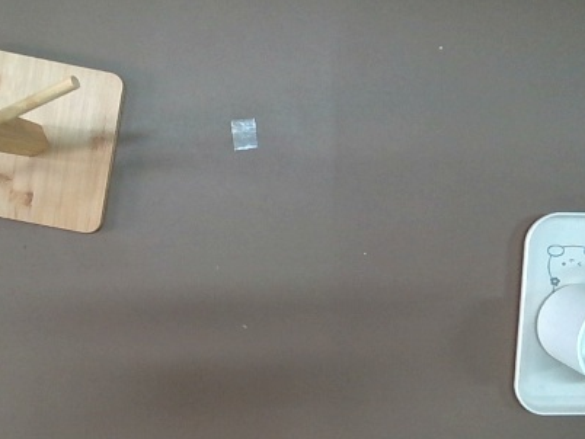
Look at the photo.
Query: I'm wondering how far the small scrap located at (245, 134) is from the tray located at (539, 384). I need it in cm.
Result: Best guess: 41.4 cm.
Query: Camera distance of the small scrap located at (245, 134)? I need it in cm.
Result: 57.6 cm or so.
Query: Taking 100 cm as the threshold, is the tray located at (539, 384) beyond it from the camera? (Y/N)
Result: N.
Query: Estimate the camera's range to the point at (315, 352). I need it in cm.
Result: It's roughly 59.3 cm from the lens.
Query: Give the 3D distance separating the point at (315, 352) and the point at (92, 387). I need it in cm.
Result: I get 23.8 cm.
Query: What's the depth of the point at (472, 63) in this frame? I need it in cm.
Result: It's 59.7 cm away.
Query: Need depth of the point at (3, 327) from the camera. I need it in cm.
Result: Close to 55.7 cm.
